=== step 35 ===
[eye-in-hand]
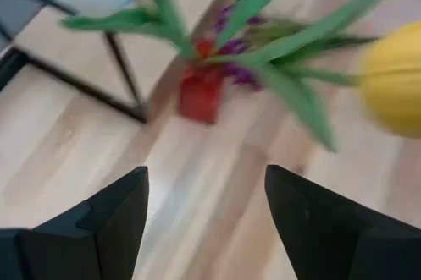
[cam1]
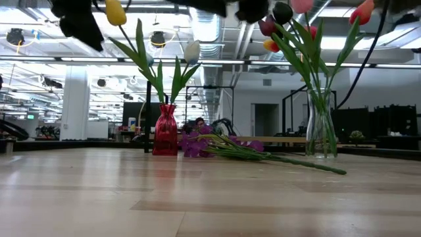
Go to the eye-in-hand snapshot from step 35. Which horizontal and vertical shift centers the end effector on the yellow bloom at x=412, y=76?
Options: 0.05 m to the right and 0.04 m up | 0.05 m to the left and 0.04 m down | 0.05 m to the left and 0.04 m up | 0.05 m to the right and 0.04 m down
0.05 m to the right and 0.04 m up
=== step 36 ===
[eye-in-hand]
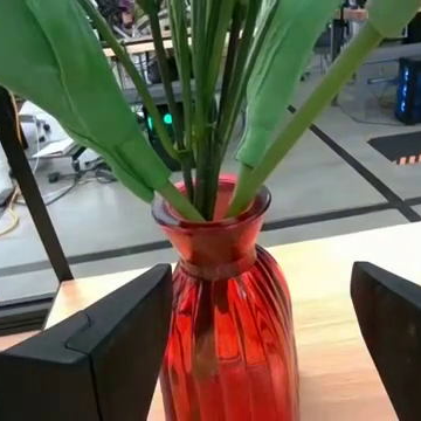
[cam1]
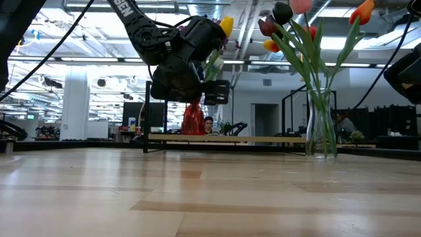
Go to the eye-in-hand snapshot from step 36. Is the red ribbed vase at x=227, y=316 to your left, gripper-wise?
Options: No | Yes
Yes
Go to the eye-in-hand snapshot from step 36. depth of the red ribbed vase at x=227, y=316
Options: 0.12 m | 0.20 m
0.12 m
